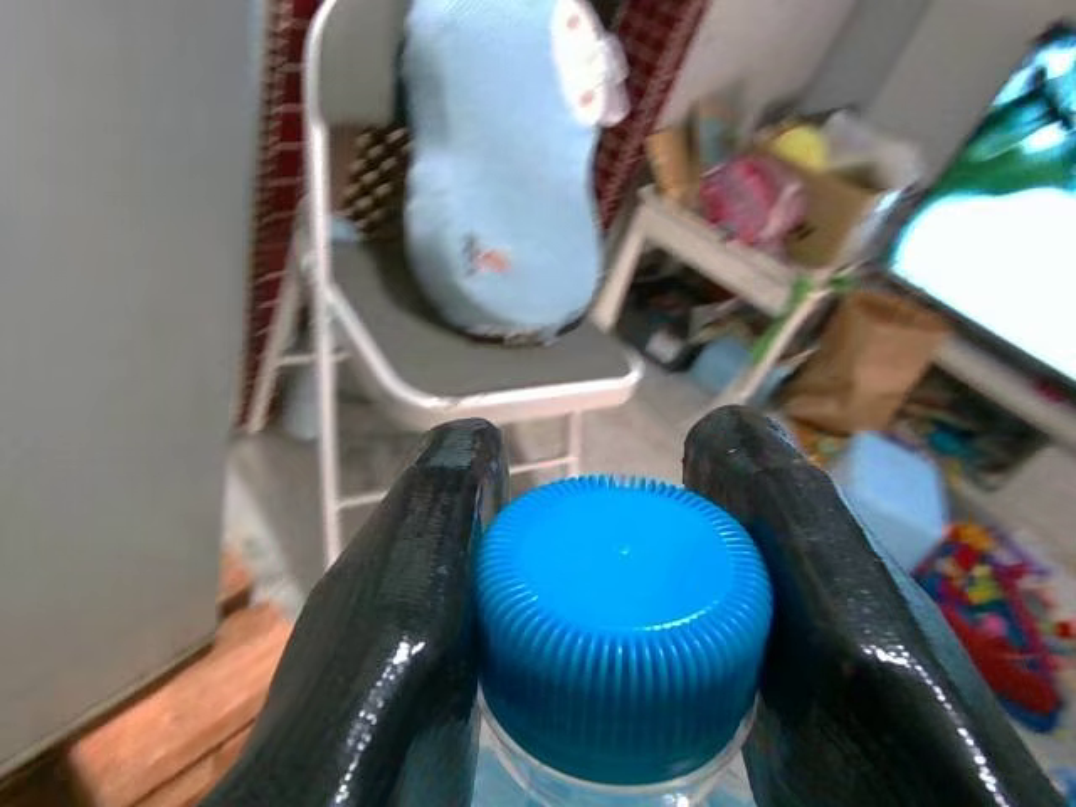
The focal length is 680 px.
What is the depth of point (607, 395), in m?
0.890
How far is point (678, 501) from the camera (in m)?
0.074
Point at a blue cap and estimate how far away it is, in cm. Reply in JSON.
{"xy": [624, 621], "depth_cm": 6.1}
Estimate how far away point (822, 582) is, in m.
0.063
